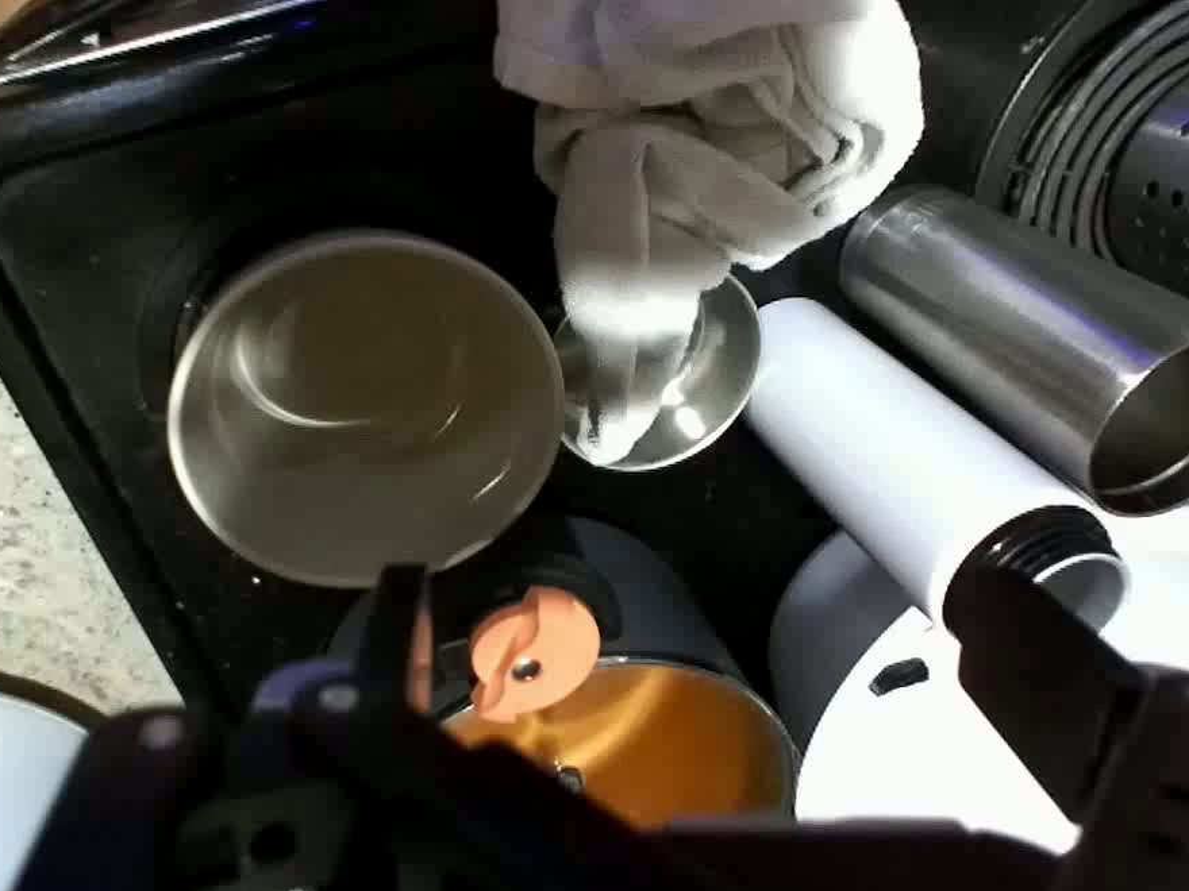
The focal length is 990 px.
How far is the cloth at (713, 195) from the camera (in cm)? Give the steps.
True size ≈ 14.5 cm
Endpoints: (554, 232), (911, 151)
Apparent size = √((911 − 554)² + (232 − 151)²) = 366 px
Depth = focal length × true size ÷ apparent size = 990 × 14.5 ÷ 366 = 39.2 cm
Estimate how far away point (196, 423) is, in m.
0.39
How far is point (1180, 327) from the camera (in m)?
0.35
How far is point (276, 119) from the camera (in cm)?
40.4
